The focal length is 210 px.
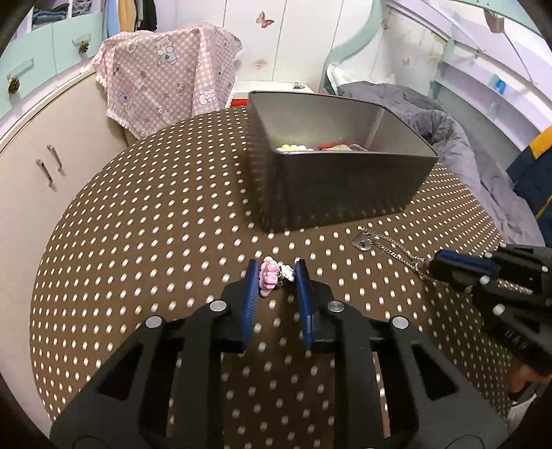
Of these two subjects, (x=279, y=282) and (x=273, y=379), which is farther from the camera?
(x=279, y=282)

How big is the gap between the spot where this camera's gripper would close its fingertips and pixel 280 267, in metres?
0.005

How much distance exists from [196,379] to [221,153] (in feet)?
0.644

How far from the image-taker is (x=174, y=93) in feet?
2.299

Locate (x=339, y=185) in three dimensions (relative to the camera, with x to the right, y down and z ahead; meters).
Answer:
(0.039, -0.017, 0.128)

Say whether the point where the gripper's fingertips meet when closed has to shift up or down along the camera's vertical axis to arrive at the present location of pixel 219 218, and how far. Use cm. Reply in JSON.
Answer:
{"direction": "up", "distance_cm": 3.1}

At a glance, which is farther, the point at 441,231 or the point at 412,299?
the point at 441,231

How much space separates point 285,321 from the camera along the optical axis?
11.2 cm

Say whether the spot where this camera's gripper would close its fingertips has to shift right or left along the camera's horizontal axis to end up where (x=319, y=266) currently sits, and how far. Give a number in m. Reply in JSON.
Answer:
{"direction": "right", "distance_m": 0.028}

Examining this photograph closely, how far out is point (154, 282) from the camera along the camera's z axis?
11.4 cm

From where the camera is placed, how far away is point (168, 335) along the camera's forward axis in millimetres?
63

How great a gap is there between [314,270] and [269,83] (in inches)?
61.41

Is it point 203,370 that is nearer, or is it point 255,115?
point 203,370

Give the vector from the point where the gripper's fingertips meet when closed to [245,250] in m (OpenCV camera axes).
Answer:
(-0.021, -0.010, 0.009)

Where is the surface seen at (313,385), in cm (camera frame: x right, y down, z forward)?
(2.0, 9.4, 8.7)

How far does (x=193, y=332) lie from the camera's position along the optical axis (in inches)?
2.49

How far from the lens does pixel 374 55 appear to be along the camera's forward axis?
48.29 inches

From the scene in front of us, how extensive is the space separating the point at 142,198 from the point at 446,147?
3.415ft

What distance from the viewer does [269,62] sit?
126.9 cm

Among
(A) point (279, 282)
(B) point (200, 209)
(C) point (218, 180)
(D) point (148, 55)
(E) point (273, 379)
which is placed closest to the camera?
(E) point (273, 379)

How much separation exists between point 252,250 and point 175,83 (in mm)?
858

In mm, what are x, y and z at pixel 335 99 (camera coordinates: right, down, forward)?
(55, -107, 174)

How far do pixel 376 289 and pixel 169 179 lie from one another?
190mm

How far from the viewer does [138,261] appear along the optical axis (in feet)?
0.402

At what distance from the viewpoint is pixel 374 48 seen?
1179 millimetres

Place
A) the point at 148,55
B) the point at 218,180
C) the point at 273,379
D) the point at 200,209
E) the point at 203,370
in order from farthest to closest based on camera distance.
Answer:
1. the point at 148,55
2. the point at 218,180
3. the point at 200,209
4. the point at 273,379
5. the point at 203,370

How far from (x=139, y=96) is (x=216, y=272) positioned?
0.944 meters
